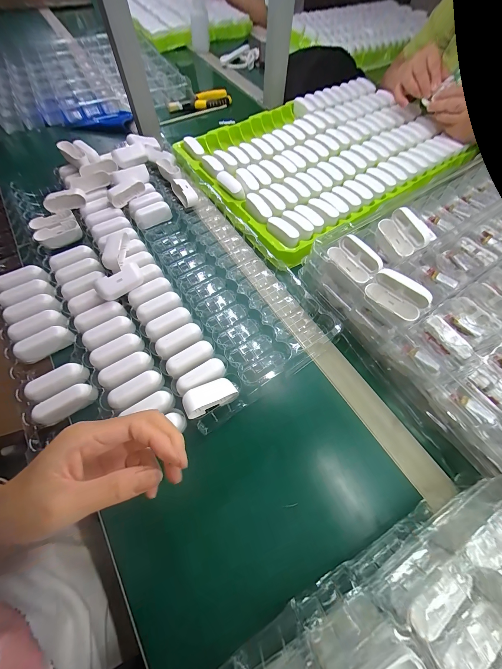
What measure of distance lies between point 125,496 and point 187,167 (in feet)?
1.82

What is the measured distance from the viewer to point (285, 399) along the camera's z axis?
0.33m

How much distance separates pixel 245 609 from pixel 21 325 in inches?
16.28

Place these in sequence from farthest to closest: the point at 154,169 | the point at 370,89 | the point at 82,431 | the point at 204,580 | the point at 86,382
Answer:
the point at 370,89
the point at 154,169
the point at 86,382
the point at 204,580
the point at 82,431

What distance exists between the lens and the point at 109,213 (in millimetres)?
430

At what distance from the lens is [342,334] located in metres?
0.36

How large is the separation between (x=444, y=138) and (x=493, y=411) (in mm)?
585

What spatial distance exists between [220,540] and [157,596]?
0.07 metres

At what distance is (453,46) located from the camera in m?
0.57

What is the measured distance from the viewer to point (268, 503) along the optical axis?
11.42 inches

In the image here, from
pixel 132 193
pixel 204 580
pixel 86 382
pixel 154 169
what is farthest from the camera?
pixel 154 169

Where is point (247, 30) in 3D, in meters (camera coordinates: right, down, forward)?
(-0.011, -1.034, 0.857)

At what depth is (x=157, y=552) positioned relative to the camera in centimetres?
26.3

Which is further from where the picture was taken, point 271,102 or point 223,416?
point 271,102

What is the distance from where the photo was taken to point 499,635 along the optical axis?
0.626ft

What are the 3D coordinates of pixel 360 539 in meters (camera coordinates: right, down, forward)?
(0.111, 0.208, 0.256)

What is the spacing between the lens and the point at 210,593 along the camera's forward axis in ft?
0.82

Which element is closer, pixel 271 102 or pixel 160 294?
pixel 160 294

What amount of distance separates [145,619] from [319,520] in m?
0.19

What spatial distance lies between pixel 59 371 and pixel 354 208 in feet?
1.70

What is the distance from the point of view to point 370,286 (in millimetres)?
312

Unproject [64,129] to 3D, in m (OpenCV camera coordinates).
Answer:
(-0.454, -0.499, 0.614)
